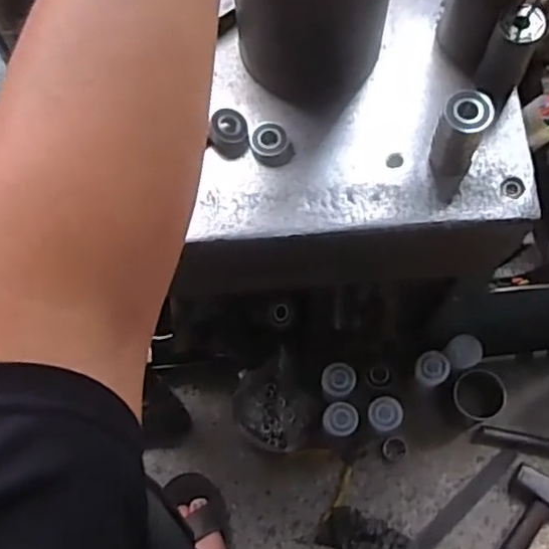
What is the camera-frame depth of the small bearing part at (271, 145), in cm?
56.1
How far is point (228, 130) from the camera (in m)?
0.553
